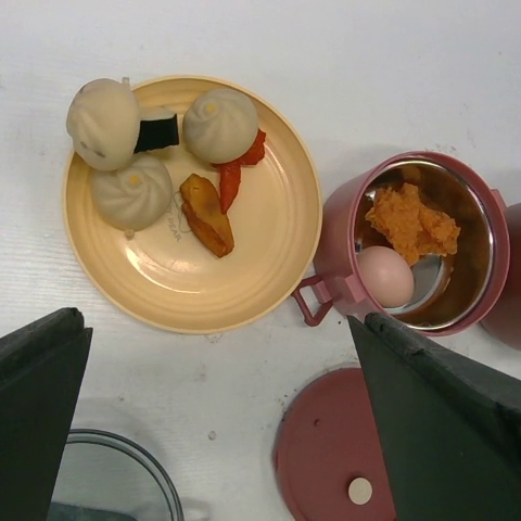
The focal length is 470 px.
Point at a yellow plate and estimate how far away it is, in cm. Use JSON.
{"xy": [191, 292], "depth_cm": 37.1}
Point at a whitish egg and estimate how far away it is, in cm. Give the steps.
Location: (385, 274)
Edges: (372, 247), (401, 305)
Size in pixels = √((401 - 372)² + (305 - 247)²) = 65 px
Actual size ≈ 5.4 cm
Depth = focal length × actual size / size in pixels = 470 × 5.4 / 65 = 39.0 cm
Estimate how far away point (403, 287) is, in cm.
37.8
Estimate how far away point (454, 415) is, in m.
0.084
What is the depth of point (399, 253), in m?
0.398
